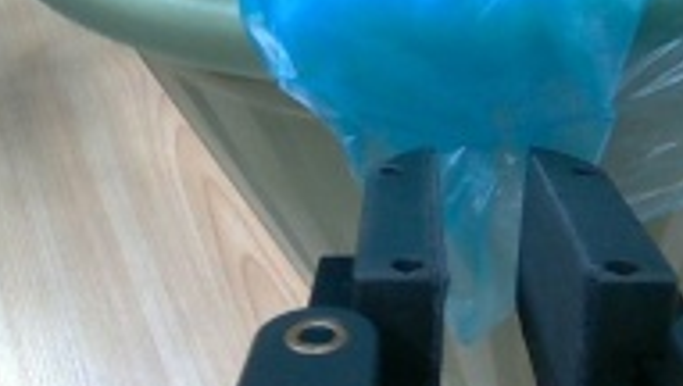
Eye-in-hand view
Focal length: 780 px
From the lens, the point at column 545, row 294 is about 8.8 cm away.
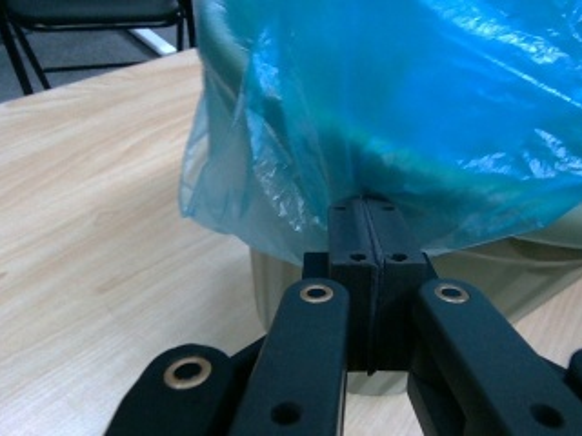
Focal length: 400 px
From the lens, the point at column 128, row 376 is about 24.6 cm away.
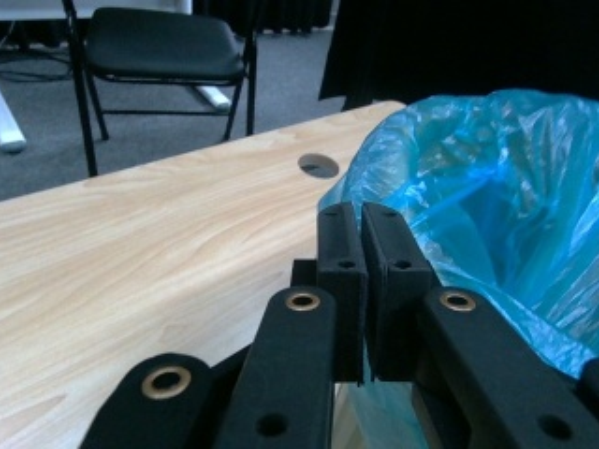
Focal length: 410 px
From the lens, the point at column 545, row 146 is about 19.7 cm away.
